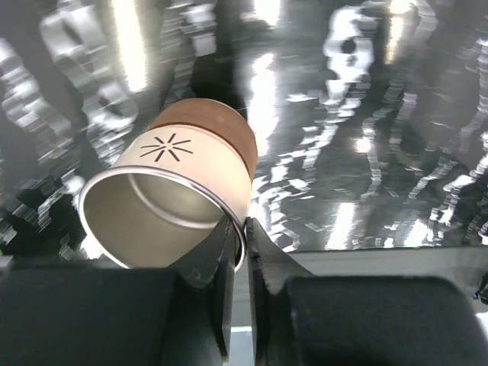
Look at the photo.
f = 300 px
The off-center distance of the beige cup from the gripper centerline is 2 centimeters left.
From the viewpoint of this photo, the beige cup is 12 centimeters away.
